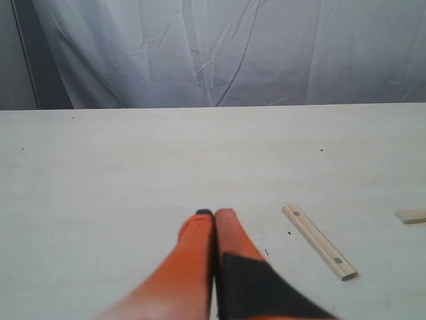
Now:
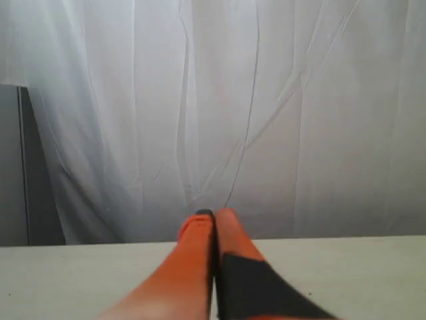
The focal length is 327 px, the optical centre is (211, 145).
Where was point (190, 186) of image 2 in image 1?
[198, 51]
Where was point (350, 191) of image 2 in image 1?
[371, 56]
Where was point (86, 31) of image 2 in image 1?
out of view
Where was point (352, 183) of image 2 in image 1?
[375, 45]
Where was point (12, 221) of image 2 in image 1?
[19, 91]
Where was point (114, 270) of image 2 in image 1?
[125, 127]
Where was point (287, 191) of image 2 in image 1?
[303, 56]
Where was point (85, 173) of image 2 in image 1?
[85, 37]
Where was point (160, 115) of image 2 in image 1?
out of view
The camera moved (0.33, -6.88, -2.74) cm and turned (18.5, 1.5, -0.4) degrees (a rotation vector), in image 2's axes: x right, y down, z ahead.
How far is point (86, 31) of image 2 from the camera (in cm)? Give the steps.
In image 1: out of view, so can't triangulate
Depth by eye: about 74.1 cm
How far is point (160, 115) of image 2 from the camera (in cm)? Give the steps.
In image 1: out of view, so can't triangulate
Depth by eye: about 79.3 cm
